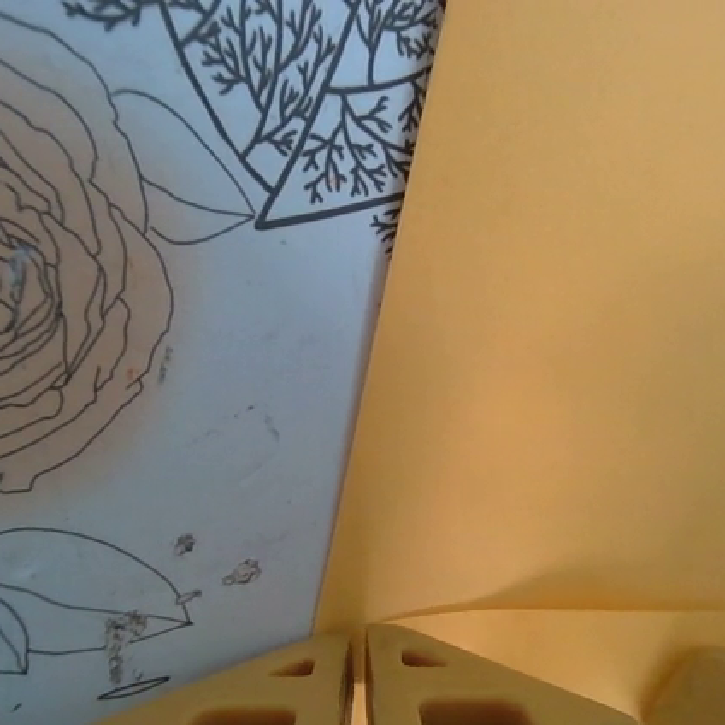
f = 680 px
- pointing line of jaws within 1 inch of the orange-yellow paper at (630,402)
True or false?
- false
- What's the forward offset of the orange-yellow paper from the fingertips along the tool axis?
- approx. 0.9 inches
